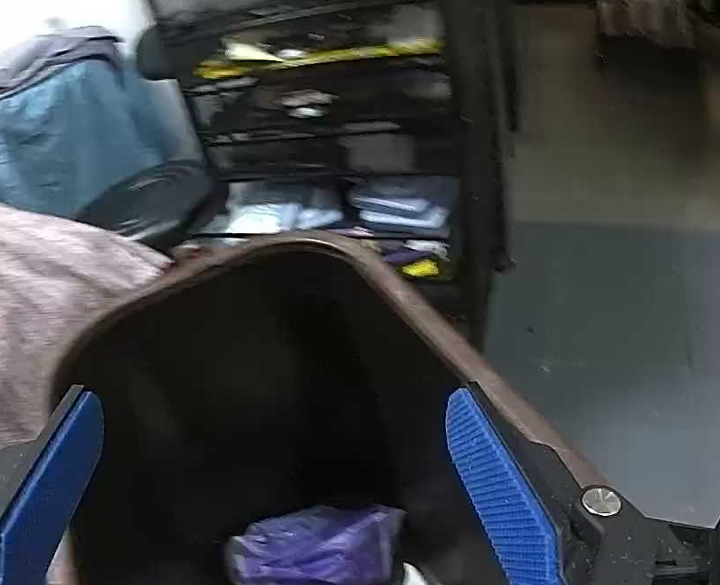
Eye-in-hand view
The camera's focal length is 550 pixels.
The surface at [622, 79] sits 81.3 in from the camera.
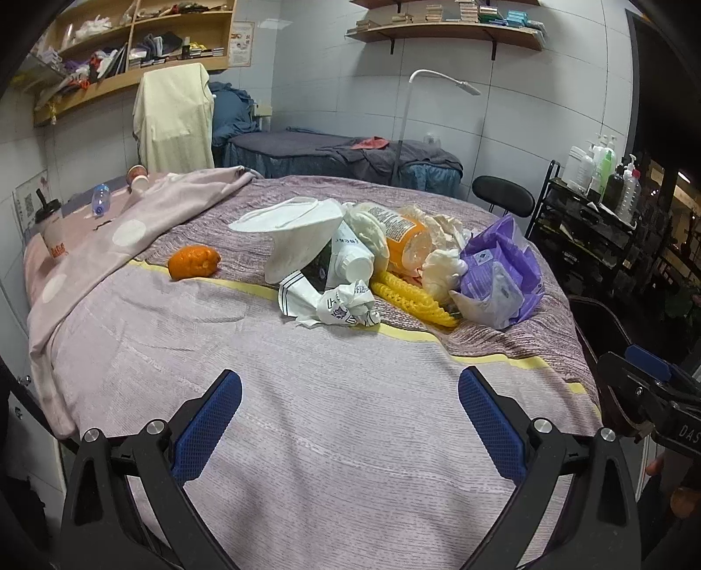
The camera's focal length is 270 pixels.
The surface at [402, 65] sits 46.7 in from the camera.
